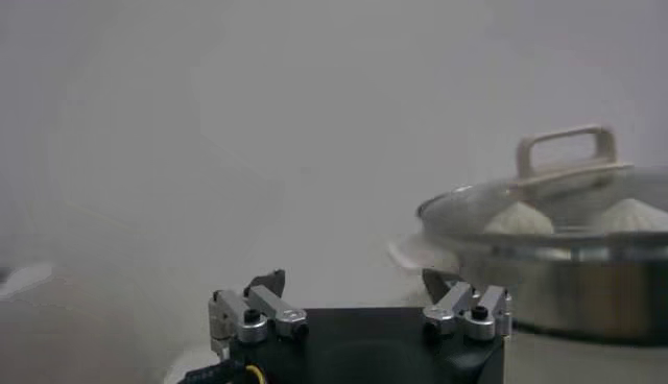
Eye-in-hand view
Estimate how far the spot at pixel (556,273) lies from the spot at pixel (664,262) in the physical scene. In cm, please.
The distance is about 5.5 cm.
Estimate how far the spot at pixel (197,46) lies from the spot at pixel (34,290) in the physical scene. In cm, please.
The distance is about 50.9 cm.
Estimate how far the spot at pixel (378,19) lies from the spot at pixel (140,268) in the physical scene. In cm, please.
The distance is about 61.7 cm.
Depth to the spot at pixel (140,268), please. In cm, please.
That's 61.0 cm.
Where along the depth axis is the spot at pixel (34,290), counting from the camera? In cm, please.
It's about 59.4 cm away.
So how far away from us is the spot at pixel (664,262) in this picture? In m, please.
Somewhere near 0.203 m.
